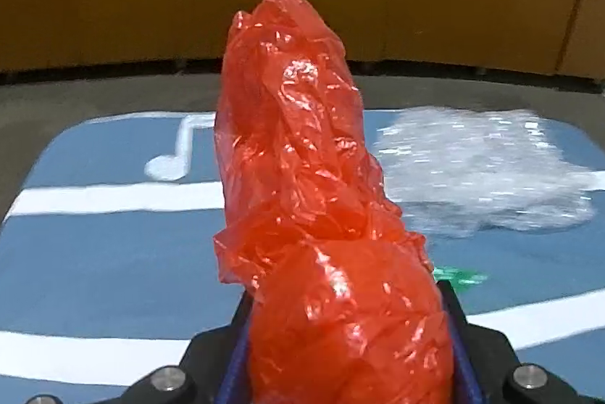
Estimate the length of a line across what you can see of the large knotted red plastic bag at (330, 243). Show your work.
True size ≈ 5.8 cm
Edge pixels: (218, 259), (409, 232)
Size in pixels = √((409 - 218)² + (259 - 232)²) = 193 px
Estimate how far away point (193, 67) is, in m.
1.585
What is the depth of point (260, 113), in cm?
13.3
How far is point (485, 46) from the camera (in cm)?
167.8
